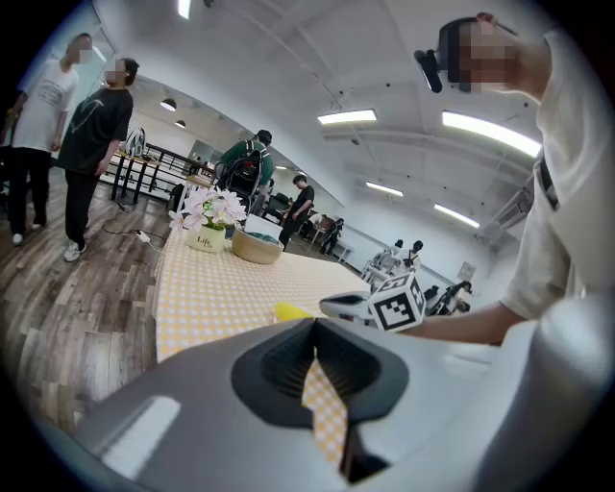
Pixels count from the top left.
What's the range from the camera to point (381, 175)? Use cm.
Point (381, 175) is at a depth of 417.6cm.

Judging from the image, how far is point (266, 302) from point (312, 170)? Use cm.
The distance from point (266, 302) to point (312, 170) is 456.2cm.

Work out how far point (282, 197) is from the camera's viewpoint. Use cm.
The range from the camera to point (282, 197) is 334.4cm.

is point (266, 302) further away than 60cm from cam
no

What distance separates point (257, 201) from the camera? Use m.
The camera is separated from point (257, 201) by 3.225m.

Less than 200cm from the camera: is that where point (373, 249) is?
no

